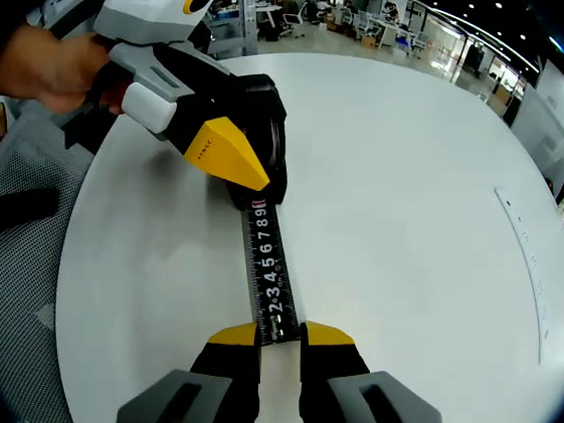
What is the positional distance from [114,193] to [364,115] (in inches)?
12.73

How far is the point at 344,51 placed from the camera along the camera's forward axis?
2638 millimetres

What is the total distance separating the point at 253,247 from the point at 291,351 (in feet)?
0.239

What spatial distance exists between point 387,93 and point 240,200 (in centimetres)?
32.2

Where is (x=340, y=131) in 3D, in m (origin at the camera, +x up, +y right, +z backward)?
(0.093, 0.067, -0.227)

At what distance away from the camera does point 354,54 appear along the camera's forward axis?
2.590m

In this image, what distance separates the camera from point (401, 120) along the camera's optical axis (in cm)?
25.4

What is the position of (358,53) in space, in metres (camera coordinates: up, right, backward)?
(2.631, 1.262, -2.647)

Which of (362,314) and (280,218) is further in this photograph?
(280,218)

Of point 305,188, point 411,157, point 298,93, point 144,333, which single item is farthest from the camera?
point 298,93

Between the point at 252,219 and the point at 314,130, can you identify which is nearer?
the point at 252,219

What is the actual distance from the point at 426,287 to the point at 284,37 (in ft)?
14.755

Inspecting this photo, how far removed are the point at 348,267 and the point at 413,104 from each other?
1.068 feet

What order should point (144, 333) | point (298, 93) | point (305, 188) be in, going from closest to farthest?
point (144, 333) < point (305, 188) < point (298, 93)

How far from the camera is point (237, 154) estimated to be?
0.111m

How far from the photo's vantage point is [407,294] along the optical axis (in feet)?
0.440

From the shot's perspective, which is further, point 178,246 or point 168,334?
point 178,246

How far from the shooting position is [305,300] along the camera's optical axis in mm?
135

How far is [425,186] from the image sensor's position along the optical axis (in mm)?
190

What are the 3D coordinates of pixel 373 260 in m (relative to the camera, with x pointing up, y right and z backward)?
(-0.037, 0.070, -0.149)

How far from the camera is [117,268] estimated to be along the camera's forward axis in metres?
0.139

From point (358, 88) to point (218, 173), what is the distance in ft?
0.998

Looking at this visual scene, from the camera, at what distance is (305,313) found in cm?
13.0
